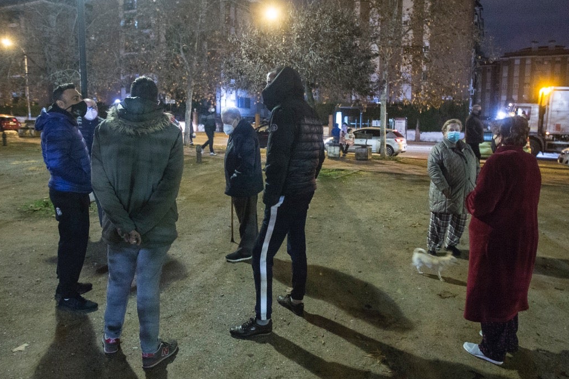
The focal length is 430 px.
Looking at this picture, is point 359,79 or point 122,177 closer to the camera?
point 122,177

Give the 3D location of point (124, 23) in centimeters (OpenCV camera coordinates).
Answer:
(-1118, -1167, 3050)

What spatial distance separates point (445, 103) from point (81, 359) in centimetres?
3308

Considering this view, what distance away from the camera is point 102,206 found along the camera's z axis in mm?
2954

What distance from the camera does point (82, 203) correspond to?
4.14 meters

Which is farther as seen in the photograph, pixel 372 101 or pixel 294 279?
pixel 372 101

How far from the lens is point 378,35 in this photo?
1739 cm

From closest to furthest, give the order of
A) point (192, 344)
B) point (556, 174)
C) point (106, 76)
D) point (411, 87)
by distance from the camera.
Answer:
point (192, 344), point (556, 174), point (411, 87), point (106, 76)

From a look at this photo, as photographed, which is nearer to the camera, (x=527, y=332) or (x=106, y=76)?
(x=527, y=332)

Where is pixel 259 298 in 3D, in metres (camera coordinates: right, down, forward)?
(-0.20, 0.90, 3.59)

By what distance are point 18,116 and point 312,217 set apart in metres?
51.3

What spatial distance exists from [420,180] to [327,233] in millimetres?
6201

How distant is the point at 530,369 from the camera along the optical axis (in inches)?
125

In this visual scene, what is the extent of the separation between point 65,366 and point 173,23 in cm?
2215

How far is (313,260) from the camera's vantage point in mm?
5473

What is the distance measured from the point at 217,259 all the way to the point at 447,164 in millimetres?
3087

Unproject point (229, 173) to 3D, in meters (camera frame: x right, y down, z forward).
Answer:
(-0.65, -0.19, 5.18)

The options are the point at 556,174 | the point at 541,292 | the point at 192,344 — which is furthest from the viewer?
the point at 556,174

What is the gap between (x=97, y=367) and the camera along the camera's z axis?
3.28 meters

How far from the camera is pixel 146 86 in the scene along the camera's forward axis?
3.06 m

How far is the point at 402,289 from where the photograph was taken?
182 inches

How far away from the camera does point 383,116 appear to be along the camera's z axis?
17.7 metres

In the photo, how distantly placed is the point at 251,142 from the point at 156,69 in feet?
69.5
